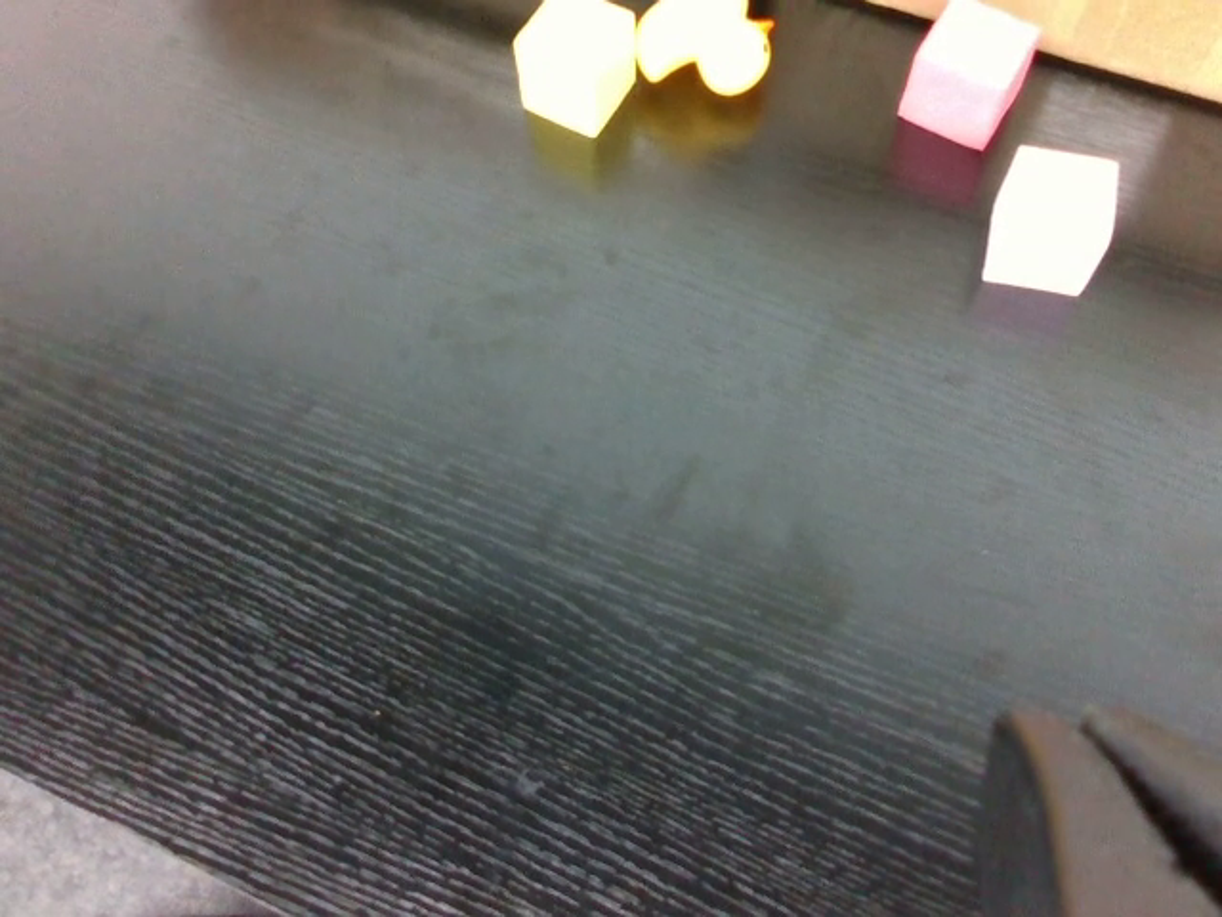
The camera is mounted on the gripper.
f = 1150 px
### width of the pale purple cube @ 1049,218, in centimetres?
4.4 centimetres

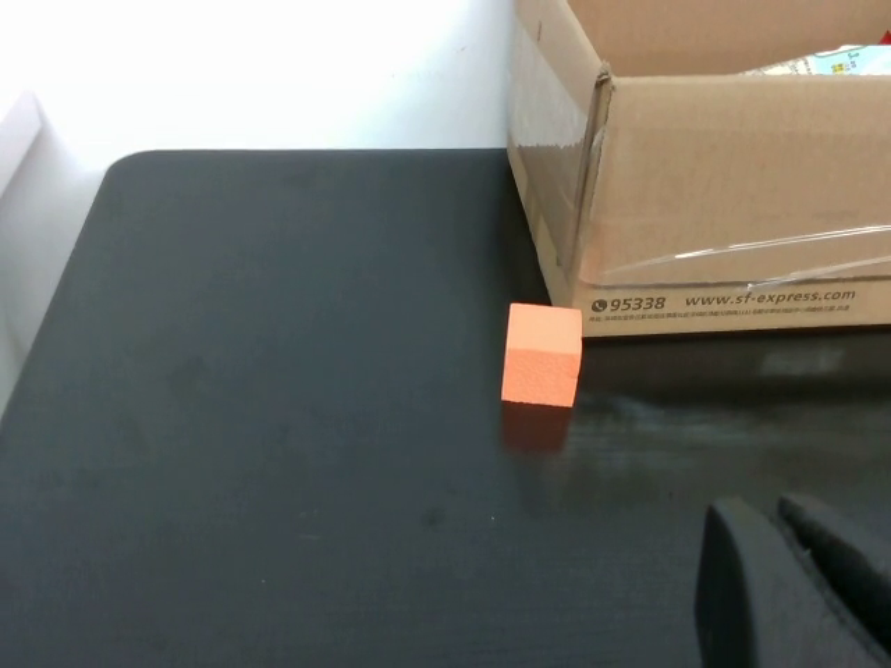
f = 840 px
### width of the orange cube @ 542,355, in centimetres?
3.7 centimetres

